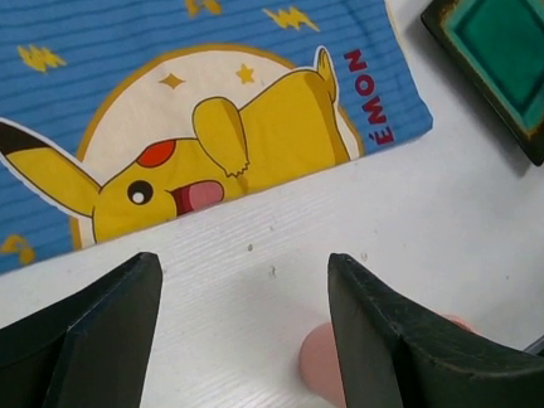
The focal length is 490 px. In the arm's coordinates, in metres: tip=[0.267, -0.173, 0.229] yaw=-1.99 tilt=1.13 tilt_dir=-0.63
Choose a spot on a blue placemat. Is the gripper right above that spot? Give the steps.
Blue placemat: at (144, 62)
Where the gripper would land: (129, 286)
Error right in the image ~ 0.002 m
Error up in the image ~ 0.166 m
Image right, in the arm's axes = (cos(yaw), sin(yaw)) = (cos(-1.99), sin(-1.99)) = (-0.407, -0.913)
Image up, in the arm's axes = (-sin(yaw), cos(yaw)) = (0.913, -0.407)
Move = error right * image right + error up * image up = 0.002 * (-0.407, -0.913) + 0.166 * (0.913, -0.407) = (0.151, -0.069) m
Goal = tip + move = (0.267, -0.173) + (0.151, -0.069) = (0.418, -0.242) m
Distance to move = sqrt(0.151**2 + (-0.069)**2) = 0.166 m
Lined up (within 0.02 m)? 0.166 >= 0.02, so no
